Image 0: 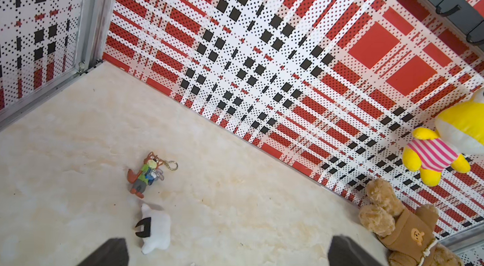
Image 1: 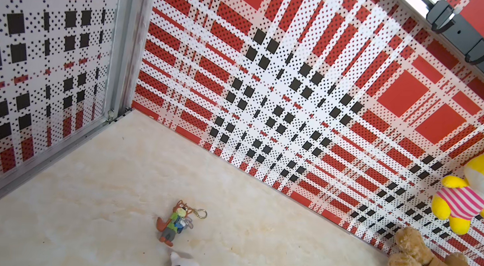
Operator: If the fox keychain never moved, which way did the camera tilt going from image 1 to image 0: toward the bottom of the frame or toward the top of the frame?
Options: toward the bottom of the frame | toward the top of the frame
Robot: toward the bottom of the frame
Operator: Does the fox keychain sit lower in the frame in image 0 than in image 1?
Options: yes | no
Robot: no
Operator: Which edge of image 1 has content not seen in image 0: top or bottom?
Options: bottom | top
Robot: top
